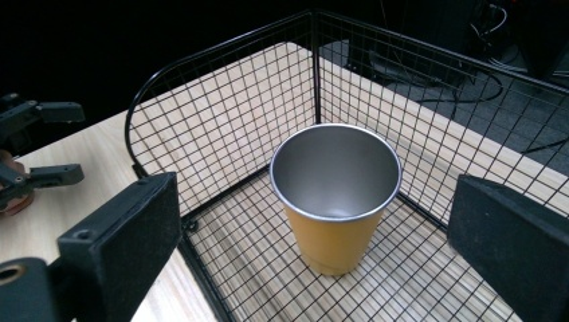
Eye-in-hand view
Depth to the surface at (384, 247), please. Tell me briefly.

Estimated at 271 mm.

Depth to the cup seen at (334, 195), please. Tell me briefly.

Estimated at 273 mm.

Depth to the surface at (501, 40), please. Tell me briefly.

Estimated at 1619 mm.

Depth to the surface at (491, 27), please. Tell me briefly.

Estimated at 1476 mm.

